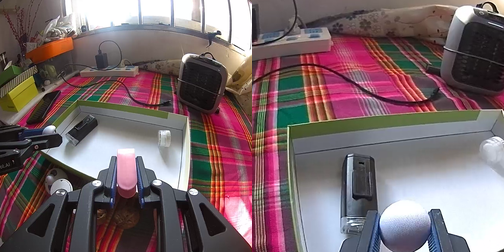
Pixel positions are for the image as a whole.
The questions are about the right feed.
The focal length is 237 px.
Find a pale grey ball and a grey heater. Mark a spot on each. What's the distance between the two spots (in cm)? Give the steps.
Pale grey ball: at (405, 230), depth ≈ 10.4 cm
Grey heater: at (482, 49), depth ≈ 30.6 cm
Offset across the image ≈ 22.2 cm
Depth offset = 30.6 - 10.4 = 20.2 cm
Distance = √(offset across the image² + depth offset²) = √(22.2² + 20.2²) = 30.0 cm
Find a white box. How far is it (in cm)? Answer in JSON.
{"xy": [392, 132], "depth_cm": 23.2}
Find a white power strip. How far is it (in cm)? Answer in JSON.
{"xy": [265, 47], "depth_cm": 31.9}
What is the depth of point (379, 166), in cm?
21.7
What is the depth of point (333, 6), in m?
0.42
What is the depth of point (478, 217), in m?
0.20
